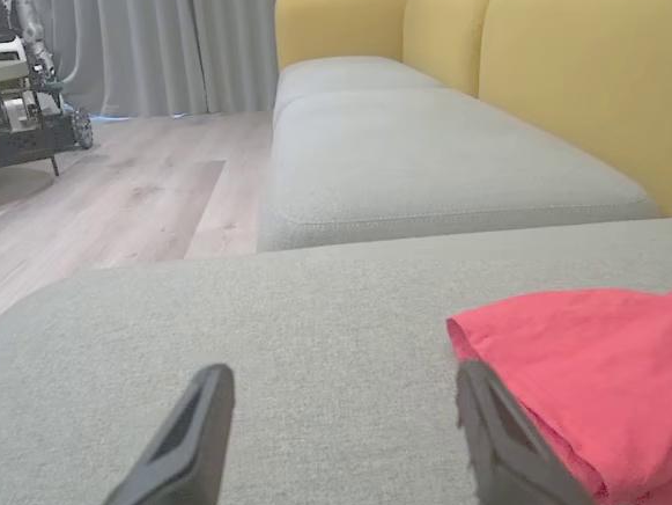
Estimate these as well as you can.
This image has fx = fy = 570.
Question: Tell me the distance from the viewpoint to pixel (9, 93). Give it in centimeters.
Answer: 263.4 cm or so.

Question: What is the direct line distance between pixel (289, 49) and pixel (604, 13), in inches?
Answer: About 79.1 in, straight-line.

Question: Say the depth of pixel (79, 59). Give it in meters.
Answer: Its depth is about 3.534 m.

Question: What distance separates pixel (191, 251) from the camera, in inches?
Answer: 61.6 in or so.

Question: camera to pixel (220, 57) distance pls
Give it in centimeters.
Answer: Depth: 359.6 cm.

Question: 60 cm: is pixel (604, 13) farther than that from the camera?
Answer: yes

